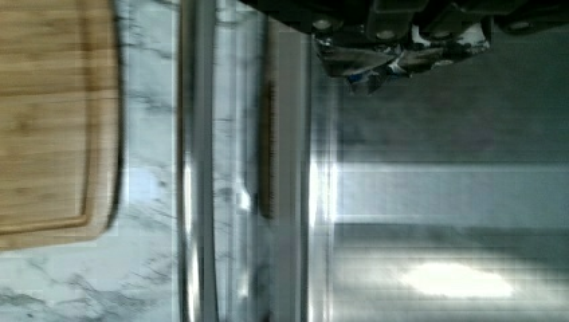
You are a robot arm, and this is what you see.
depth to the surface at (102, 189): 37.4 cm
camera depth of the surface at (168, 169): 40.2 cm
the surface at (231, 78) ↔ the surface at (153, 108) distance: 8.4 cm
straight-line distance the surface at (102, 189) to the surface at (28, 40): 14.5 cm
